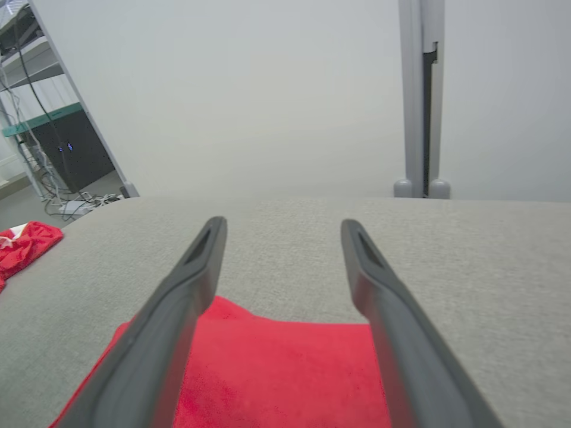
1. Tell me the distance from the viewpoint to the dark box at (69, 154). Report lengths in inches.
I'd say 74.1 inches.
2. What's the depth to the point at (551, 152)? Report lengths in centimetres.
Around 48.1 centimetres.
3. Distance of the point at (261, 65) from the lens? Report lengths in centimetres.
It's roughly 62.0 centimetres from the lens.
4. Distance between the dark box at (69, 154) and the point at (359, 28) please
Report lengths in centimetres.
I get 208.1 centimetres.
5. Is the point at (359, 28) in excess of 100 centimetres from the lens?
No.
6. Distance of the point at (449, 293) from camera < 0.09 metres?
No.
